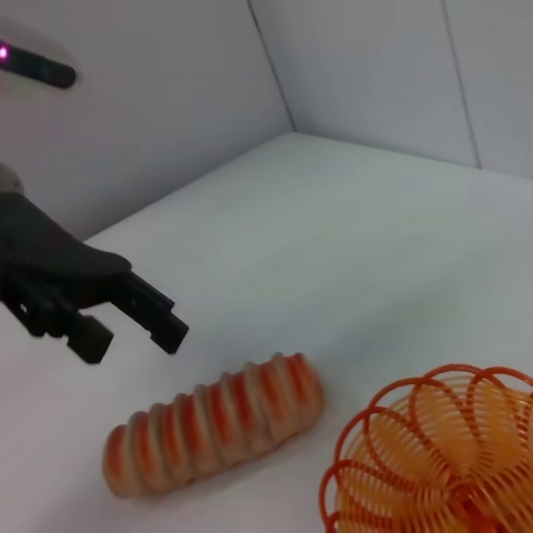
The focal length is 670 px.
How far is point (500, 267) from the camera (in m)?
0.51
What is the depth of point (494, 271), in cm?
50.8
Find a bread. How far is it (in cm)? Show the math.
Location: (213, 422)
Edge pixels: (104, 470), (321, 383)
Span in the image = √((321 - 104)² + (470 - 383)²) = 234 px
True span ≈ 14.1 cm
Depth = focal length × true span / span in the image = 670 × 14.1 / 234 = 40.4 cm
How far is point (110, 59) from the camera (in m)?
0.87
